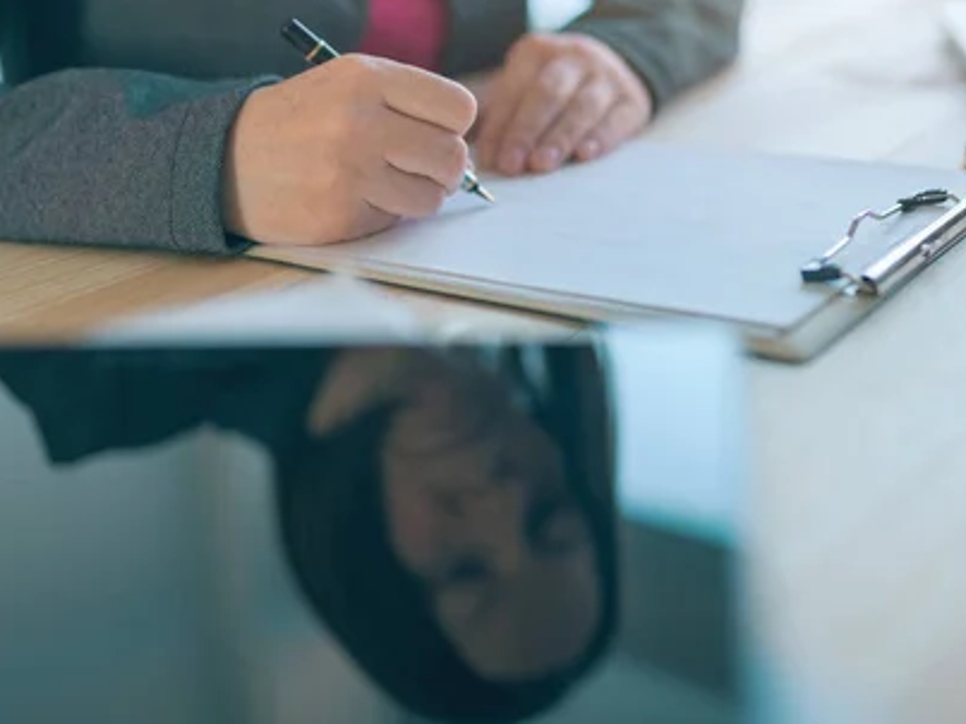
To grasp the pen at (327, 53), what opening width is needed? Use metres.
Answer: Roughly 0.010 m.
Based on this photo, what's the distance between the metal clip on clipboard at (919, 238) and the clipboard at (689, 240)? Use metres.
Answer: Roughly 0.094 m.
